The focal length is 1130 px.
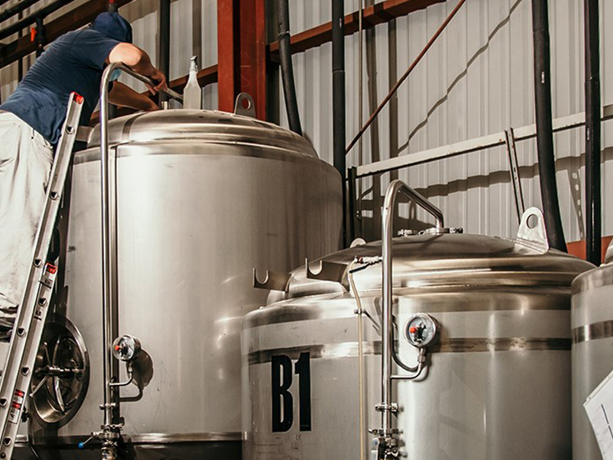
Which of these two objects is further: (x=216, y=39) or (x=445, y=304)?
(x=216, y=39)

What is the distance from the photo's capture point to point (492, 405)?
3.32 meters

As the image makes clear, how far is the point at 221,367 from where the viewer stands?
4521 millimetres

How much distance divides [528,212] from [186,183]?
141 centimetres

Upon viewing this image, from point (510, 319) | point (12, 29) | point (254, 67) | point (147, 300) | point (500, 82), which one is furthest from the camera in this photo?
point (12, 29)

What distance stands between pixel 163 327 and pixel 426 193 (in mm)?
1970

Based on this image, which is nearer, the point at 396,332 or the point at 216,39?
the point at 396,332

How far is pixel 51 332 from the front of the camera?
15.6 ft

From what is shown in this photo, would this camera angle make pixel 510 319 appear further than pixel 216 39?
No

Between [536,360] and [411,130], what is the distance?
289cm

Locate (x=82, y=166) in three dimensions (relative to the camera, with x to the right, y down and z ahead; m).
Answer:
(-0.94, -0.27, 4.76)

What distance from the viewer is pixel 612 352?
2756mm

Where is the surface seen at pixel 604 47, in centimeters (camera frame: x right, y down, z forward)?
(135, -83, 511)

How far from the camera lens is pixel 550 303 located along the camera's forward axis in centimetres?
341

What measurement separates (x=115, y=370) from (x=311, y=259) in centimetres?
98

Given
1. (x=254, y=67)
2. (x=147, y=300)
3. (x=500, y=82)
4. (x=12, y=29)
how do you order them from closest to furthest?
(x=147, y=300) → (x=500, y=82) → (x=254, y=67) → (x=12, y=29)

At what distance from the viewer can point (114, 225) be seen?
4.59 m

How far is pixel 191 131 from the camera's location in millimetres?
4709

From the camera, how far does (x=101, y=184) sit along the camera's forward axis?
4.65 meters

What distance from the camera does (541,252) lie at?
376 cm

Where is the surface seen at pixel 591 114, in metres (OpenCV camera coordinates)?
(1.20, -0.48, 4.73)

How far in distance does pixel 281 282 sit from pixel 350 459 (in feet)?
2.69

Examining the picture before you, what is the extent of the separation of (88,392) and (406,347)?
167 centimetres
